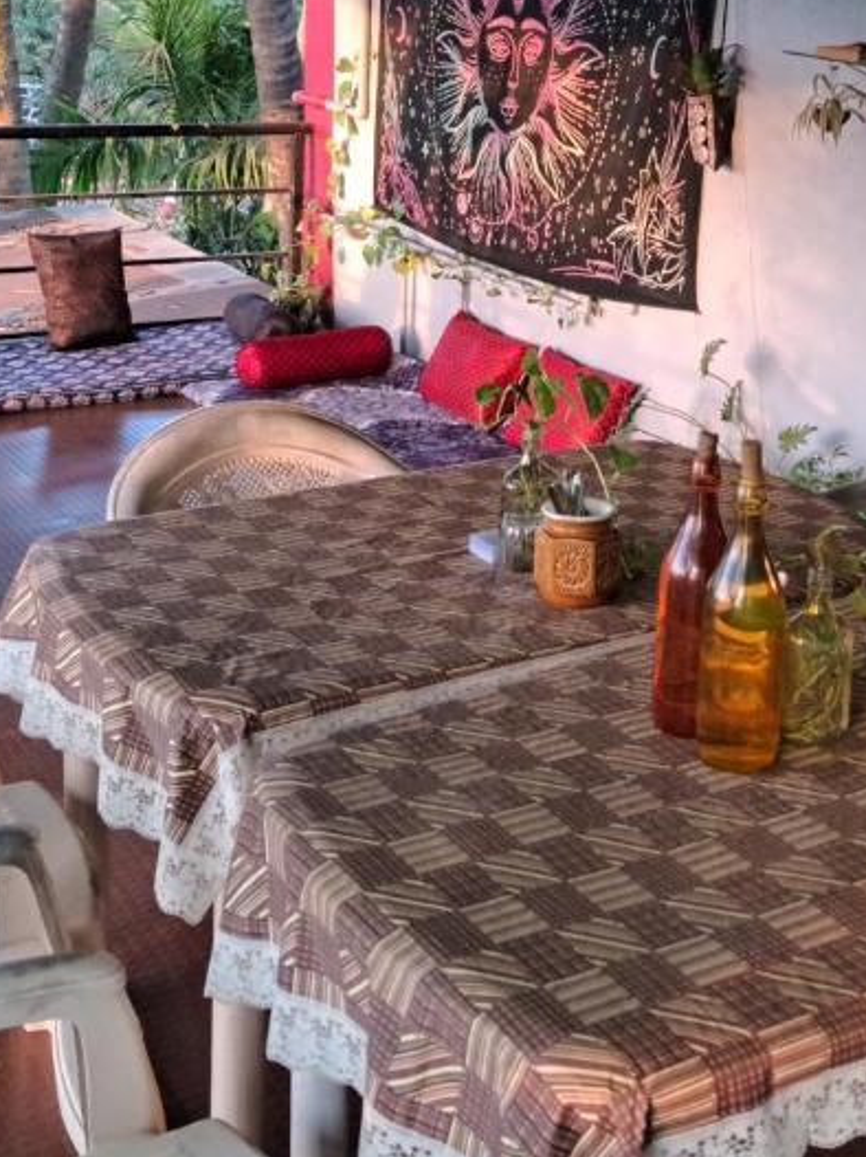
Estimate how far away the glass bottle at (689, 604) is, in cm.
202.7
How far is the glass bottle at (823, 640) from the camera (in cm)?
202.1
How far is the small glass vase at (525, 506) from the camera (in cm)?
256.2
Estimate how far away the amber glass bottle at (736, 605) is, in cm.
193.2
